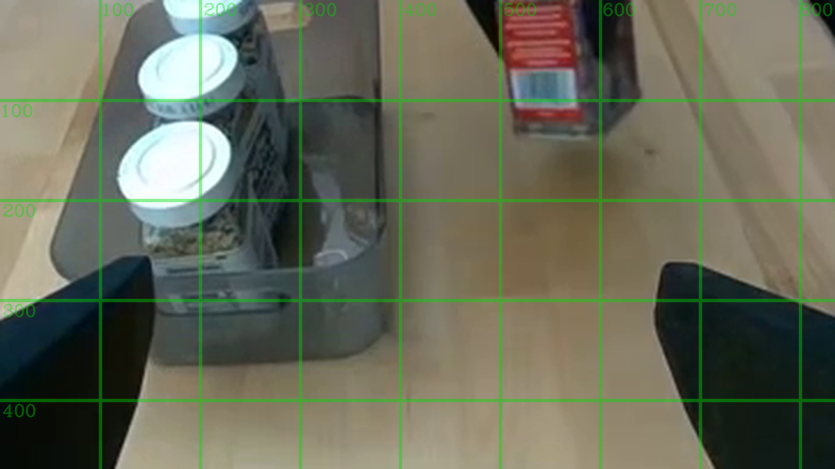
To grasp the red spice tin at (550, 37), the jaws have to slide right.
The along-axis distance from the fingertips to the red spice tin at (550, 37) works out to 0.228 m.
